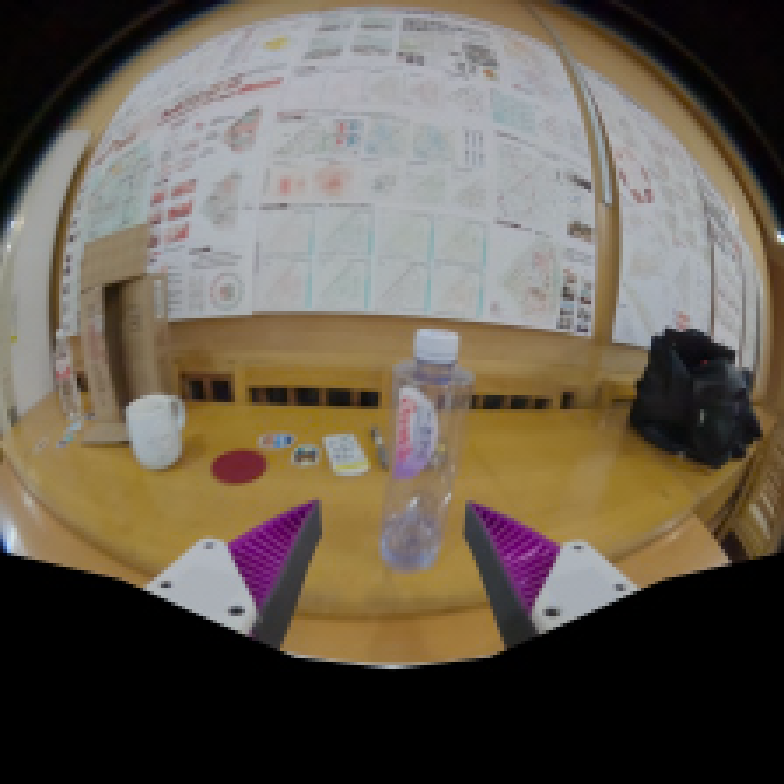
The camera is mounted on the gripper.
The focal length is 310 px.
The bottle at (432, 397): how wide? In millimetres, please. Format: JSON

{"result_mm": 48}

